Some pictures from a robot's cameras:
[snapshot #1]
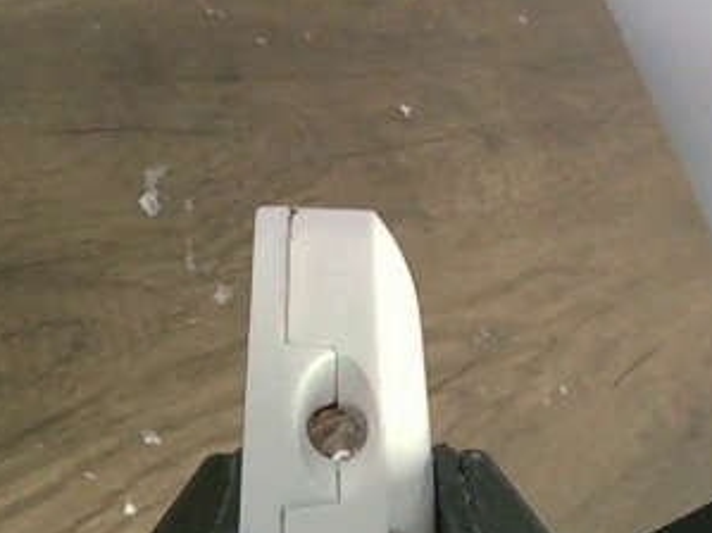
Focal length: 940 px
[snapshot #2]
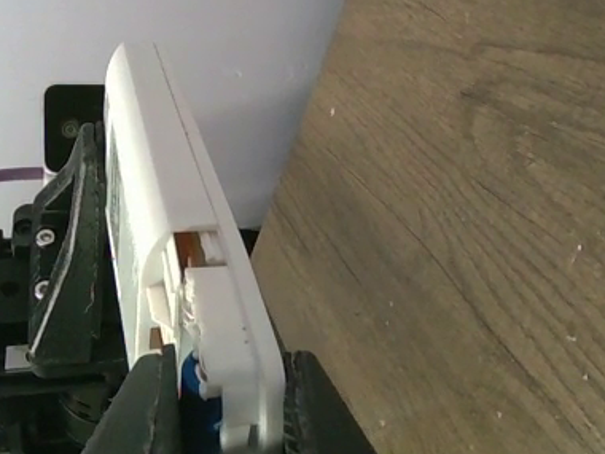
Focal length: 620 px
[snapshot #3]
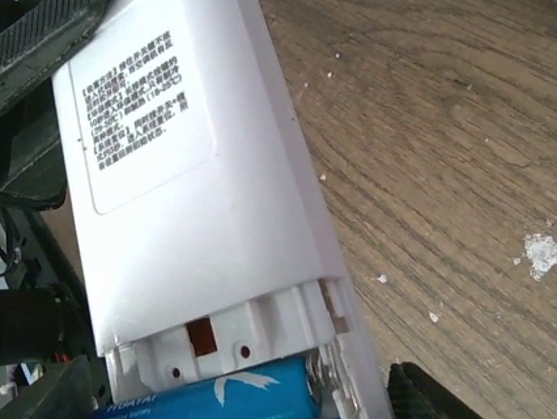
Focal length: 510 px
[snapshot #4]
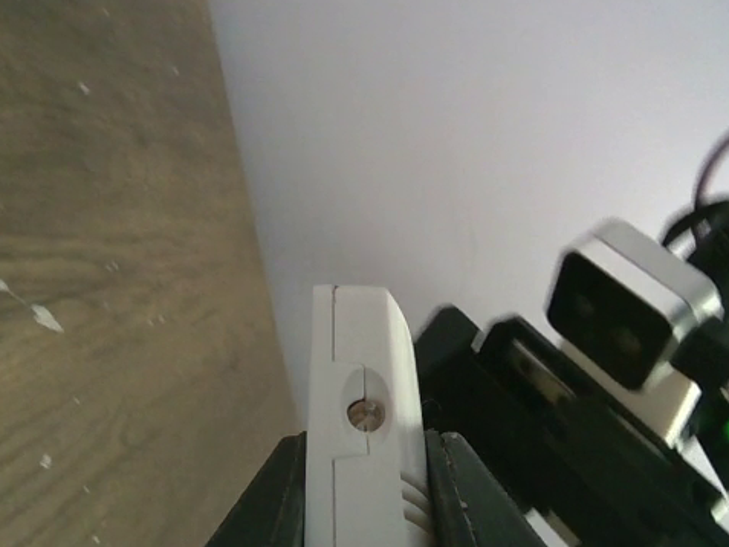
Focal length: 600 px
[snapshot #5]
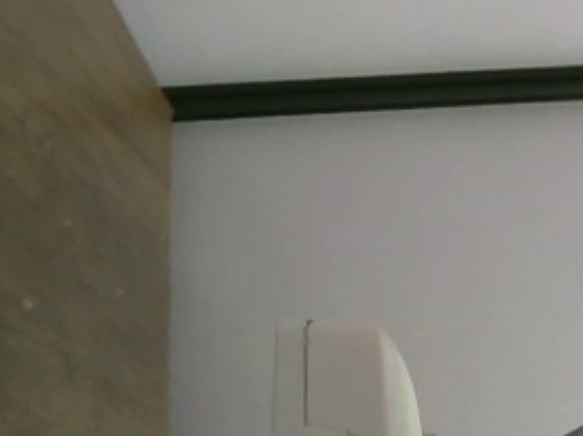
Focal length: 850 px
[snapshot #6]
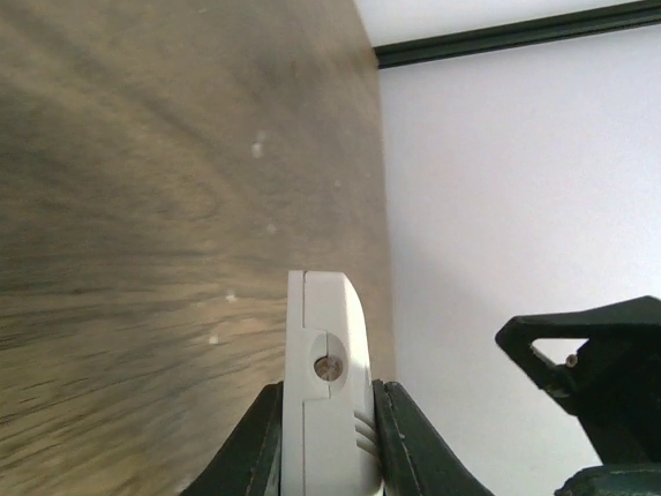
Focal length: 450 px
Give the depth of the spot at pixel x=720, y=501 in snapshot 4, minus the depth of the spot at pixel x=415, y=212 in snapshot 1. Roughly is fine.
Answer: -260 millimetres
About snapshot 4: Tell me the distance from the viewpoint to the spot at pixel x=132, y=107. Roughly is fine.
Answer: 453 millimetres
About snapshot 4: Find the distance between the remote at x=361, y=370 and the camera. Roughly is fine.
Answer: 87 millimetres
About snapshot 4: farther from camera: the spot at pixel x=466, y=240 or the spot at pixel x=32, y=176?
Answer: The spot at pixel x=466, y=240
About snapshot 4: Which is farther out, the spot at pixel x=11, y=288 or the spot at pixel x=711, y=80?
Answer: The spot at pixel x=711, y=80
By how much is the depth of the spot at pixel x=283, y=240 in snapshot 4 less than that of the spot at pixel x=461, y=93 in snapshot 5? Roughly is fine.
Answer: 125 millimetres
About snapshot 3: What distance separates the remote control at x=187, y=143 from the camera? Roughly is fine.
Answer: 97 millimetres
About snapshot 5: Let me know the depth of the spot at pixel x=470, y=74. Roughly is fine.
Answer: 895 millimetres
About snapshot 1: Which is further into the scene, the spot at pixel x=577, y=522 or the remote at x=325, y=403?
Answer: The spot at pixel x=577, y=522
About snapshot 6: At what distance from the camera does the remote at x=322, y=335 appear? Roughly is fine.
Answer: 85 millimetres
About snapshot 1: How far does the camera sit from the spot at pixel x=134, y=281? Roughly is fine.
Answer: 323 millimetres
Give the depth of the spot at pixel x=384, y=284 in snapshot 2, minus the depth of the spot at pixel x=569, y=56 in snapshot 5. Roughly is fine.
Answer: -412 millimetres
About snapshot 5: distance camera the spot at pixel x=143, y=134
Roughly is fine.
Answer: 766 millimetres
